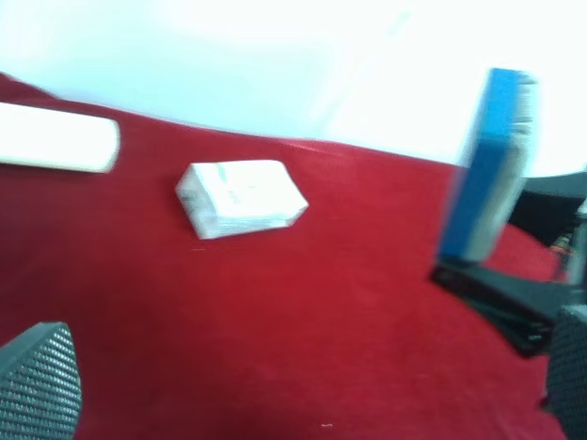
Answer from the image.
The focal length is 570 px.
1. Depth of point (130, 106) from the viewer? [millimetres]
619 millimeters
2. Depth of point (40, 394) from the viewer? [millimetres]
104 millimeters
3. Depth of point (518, 24) from the viewer? [millimetres]
737 millimeters
4. Depth of point (341, 275) from the viewer? [millimetres]
629 millimeters
5. Depth of point (279, 337) from the viewer? [millimetres]
529 millimeters
6. Depth of point (547, 134) from the viewer? [millimetres]
997 millimeters
